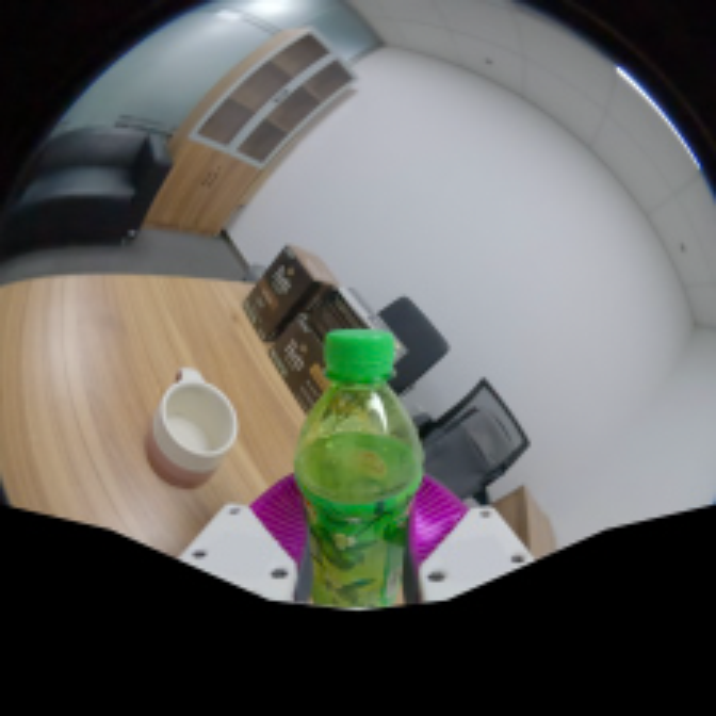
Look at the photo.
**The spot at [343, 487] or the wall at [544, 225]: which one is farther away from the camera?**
the wall at [544, 225]

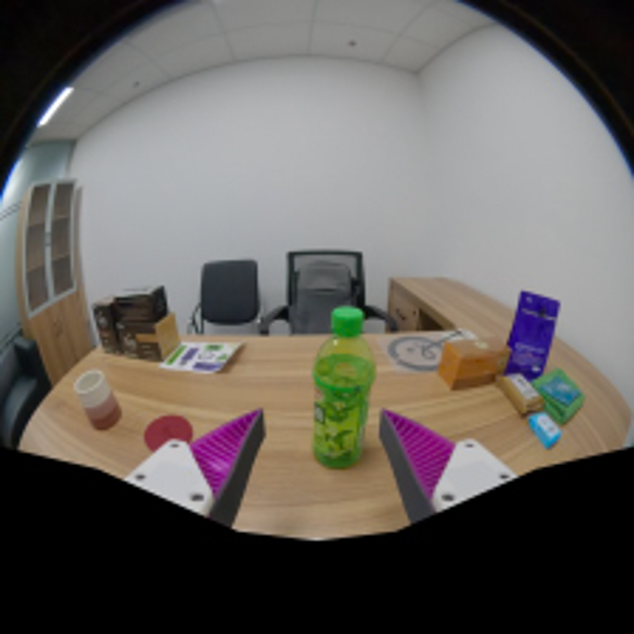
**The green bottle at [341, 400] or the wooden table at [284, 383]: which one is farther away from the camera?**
the wooden table

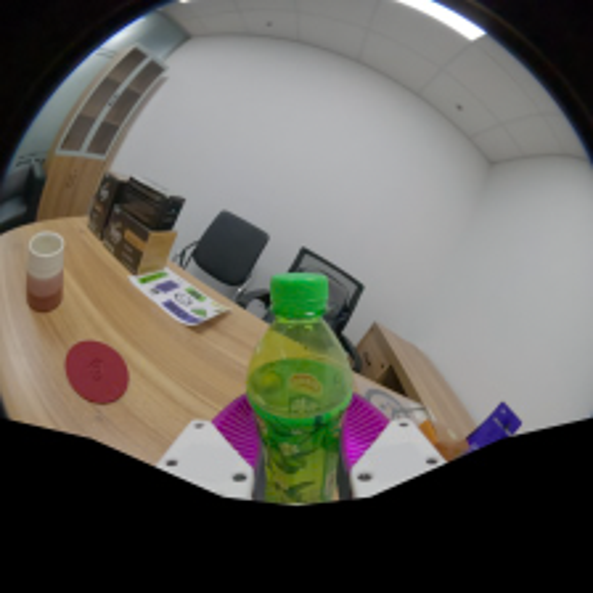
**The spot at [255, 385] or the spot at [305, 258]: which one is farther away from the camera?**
the spot at [305, 258]

